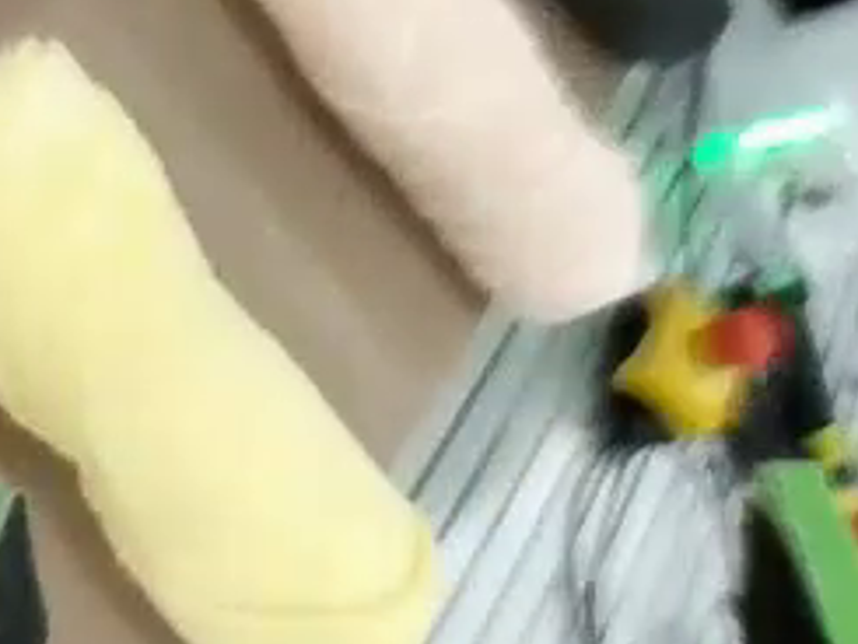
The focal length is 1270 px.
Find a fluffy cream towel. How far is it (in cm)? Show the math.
Position in the image: (400, 29)
Edges: (356, 135), (522, 17)
Apparent size = sqrt((522 - 356)^2 + (135 - 17)^2) = 204 px
True size: about 7.7 cm
Depth = focal length * true size / apparent size = 1270 * 7.7 / 204 = 47.9 cm
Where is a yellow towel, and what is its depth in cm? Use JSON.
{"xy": [5, 194], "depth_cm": 31.8}
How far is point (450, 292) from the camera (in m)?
0.512
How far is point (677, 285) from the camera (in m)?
0.799
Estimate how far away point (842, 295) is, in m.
1.028
